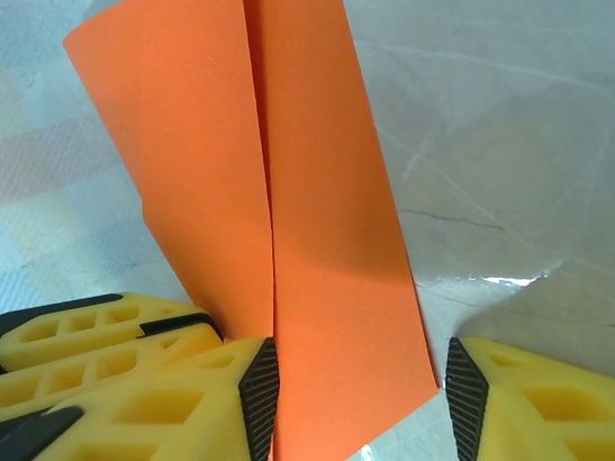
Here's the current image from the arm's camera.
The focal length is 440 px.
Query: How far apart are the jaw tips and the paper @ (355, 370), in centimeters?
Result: ~2.5 centimeters
